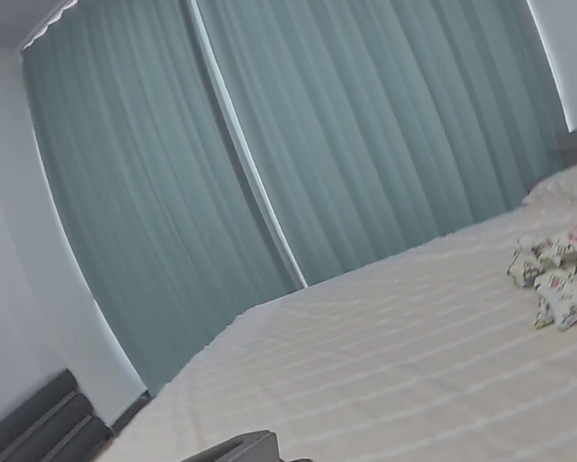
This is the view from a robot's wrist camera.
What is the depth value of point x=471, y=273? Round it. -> 0.86 m
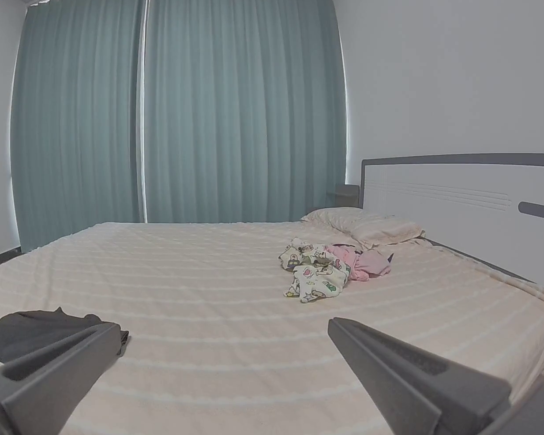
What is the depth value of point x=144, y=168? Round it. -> 1.70 m
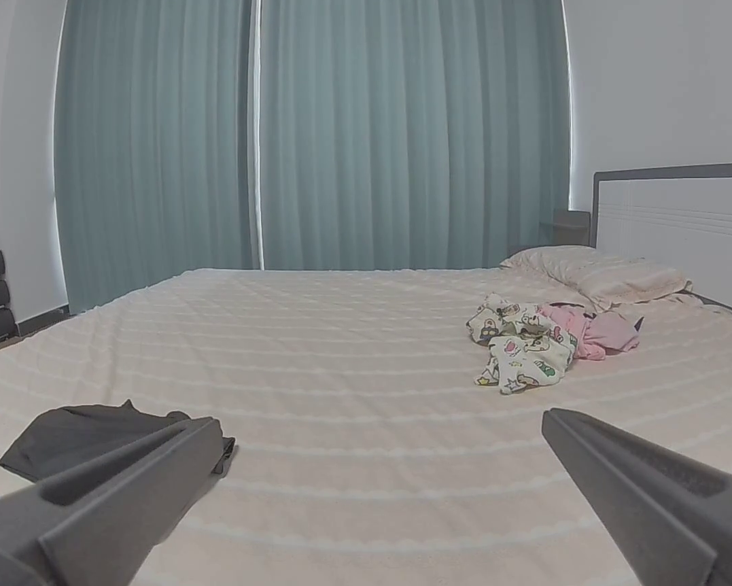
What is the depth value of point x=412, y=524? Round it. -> 0.36 m
